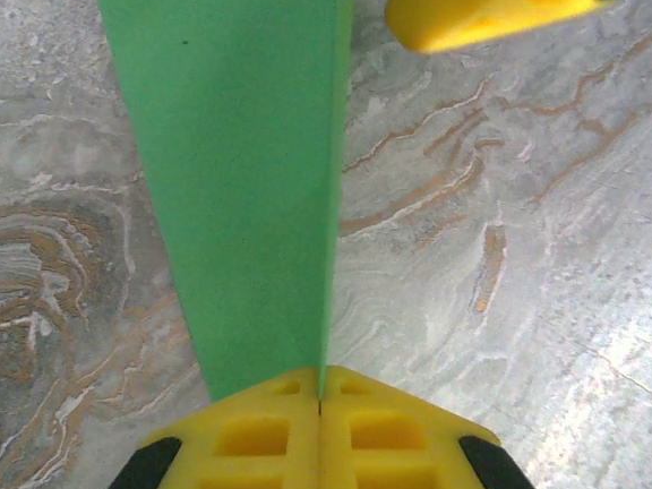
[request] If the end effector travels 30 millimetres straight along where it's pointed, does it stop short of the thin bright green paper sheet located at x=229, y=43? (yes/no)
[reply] yes
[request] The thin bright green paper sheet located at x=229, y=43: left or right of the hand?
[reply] left
